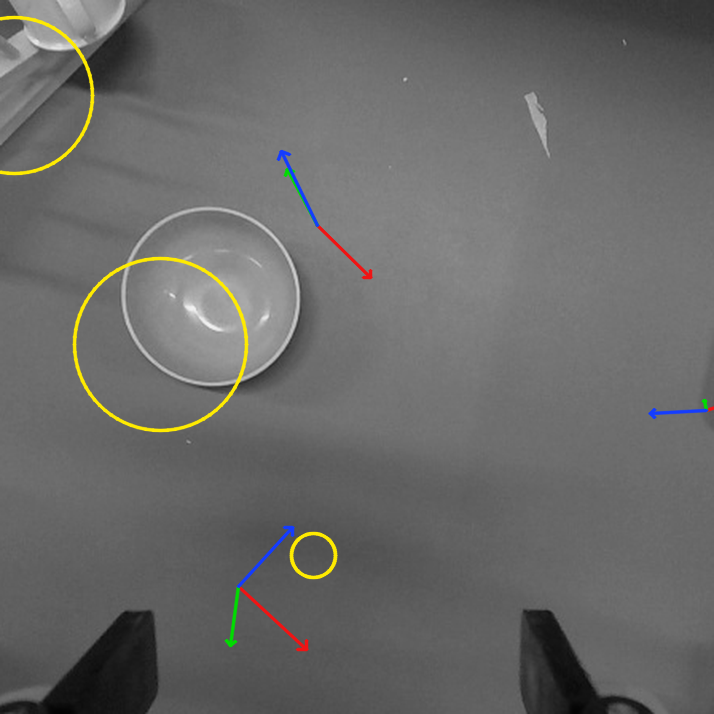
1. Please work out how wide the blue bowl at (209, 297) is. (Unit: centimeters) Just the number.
13.4
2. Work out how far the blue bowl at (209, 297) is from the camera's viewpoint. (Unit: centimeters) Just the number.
50.1
